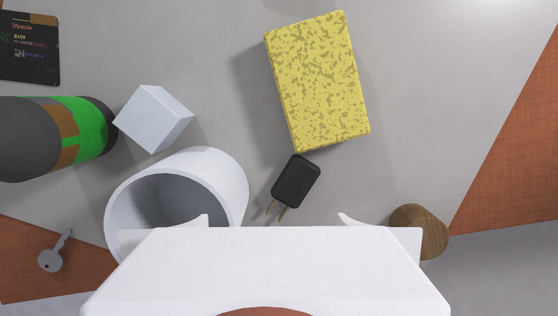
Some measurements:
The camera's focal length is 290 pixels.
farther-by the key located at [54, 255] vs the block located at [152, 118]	6.0 centimetres
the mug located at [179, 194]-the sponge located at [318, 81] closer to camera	the sponge
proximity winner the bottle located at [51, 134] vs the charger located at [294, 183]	the bottle
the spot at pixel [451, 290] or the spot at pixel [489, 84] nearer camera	the spot at pixel [489, 84]
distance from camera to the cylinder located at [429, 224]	22.7 centimetres
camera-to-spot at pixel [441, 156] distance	24.7 centimetres
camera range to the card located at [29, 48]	23.2 centimetres
